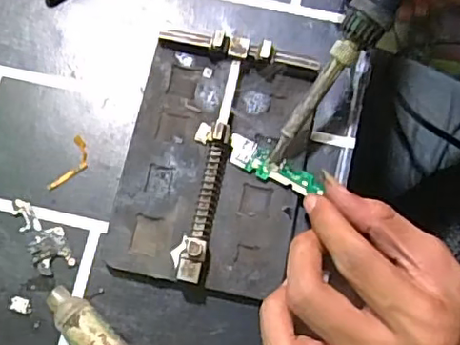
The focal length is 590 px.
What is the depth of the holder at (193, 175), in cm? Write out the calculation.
Edge pixels: (247, 37), (185, 286)
Physical span ≈ 12.7 cm
Span in the image = √((247 - 185)² + (286 - 37)²) = 257 px
Distance = focal length × physical span / span in the image = 590 × 12.7 / 257 = 29.2 cm
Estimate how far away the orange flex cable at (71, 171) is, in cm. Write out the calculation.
Edge pixels: (79, 135), (49, 190)
Physical span ≈ 3.2 cm
Span in the image = √((79 - 49)² + (190 - 135)²) = 63 px
Distance = focal length × physical span / span in the image = 590 × 3.2 / 63 = 30.0 cm
